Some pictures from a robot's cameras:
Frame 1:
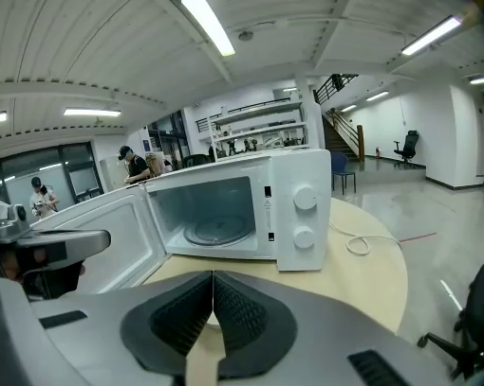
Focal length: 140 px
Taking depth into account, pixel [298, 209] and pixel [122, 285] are 0.4 m apart.
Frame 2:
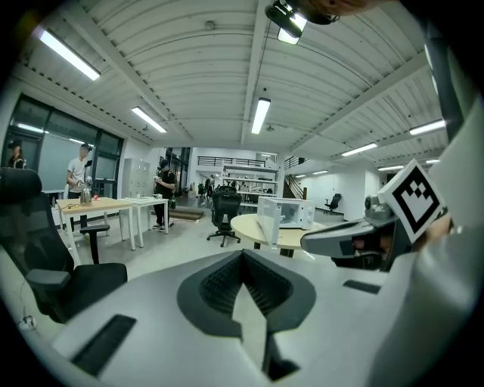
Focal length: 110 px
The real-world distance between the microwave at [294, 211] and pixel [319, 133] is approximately 2.8 m.
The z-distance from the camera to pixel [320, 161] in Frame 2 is 4.4 m.
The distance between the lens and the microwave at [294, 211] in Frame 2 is 1.0 m.
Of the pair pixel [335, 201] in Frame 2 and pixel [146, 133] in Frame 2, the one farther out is pixel [335, 201] in Frame 2.
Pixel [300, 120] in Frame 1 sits 3.1 m from the camera.
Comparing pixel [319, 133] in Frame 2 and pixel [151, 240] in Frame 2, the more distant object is pixel [319, 133] in Frame 2.
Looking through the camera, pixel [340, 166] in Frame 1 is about 2.9 m away.
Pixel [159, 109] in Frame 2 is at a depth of 1.9 m.
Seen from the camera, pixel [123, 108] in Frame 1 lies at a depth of 2.6 m.
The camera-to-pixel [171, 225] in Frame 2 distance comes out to 2.8 m.
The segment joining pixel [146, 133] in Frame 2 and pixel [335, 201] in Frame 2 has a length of 8.6 m.
